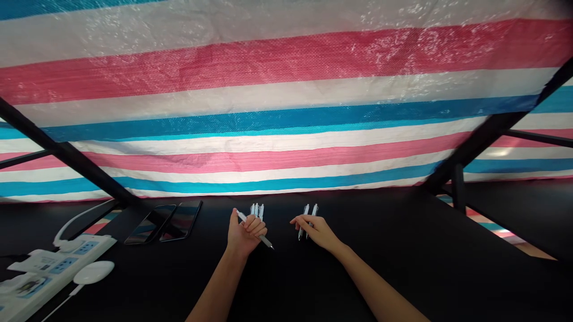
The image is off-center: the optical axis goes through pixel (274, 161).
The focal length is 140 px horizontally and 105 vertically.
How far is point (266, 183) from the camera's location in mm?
447

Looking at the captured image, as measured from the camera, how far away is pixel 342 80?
0.813ft

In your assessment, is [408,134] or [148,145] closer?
[408,134]

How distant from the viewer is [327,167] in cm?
40.3

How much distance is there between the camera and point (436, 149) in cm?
40.5

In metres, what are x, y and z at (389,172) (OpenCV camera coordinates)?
(0.372, 0.046, 0.457)

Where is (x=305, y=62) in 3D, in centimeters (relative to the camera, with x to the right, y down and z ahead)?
(4.9, -21.5, 23.2)

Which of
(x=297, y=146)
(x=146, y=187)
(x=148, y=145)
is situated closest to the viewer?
(x=297, y=146)

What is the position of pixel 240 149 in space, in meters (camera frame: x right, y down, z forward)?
(-0.088, -0.039, 0.357)

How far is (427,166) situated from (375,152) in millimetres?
283

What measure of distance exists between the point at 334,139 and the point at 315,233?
28.4 centimetres

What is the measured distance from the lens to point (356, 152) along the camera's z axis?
0.364 metres

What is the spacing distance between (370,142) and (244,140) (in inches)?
12.04

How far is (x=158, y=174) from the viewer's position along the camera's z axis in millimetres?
416

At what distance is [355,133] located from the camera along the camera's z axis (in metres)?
0.322

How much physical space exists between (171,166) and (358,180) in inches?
22.35

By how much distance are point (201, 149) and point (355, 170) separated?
44.3cm

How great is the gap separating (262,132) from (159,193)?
1.663 feet

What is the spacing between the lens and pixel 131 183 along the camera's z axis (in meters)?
0.500

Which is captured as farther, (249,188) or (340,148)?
(249,188)

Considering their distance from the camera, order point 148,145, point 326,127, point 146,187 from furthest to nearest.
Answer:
1. point 146,187
2. point 148,145
3. point 326,127

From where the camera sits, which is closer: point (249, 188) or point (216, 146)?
point (216, 146)

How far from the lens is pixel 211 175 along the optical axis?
40.2 centimetres
